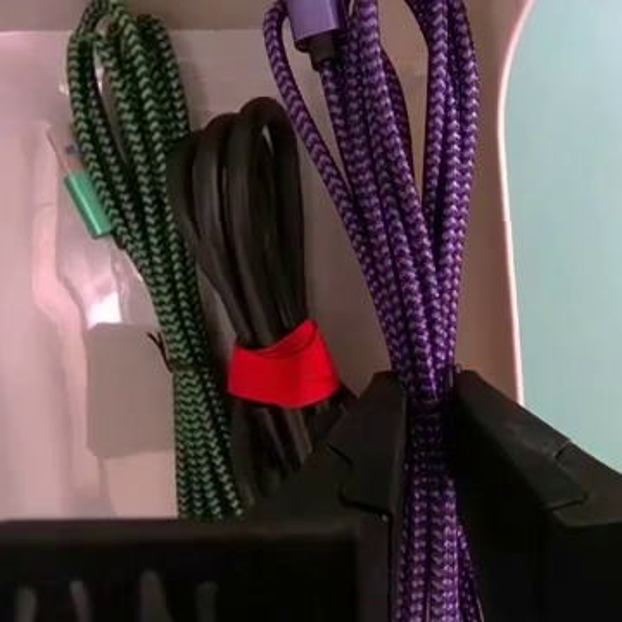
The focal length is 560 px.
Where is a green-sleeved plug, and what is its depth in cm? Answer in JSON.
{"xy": [78, 182], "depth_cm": 14.4}
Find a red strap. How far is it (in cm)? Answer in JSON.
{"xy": [280, 374], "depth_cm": 13.5}
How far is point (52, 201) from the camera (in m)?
0.145
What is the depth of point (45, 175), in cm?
14.4
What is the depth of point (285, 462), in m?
0.140
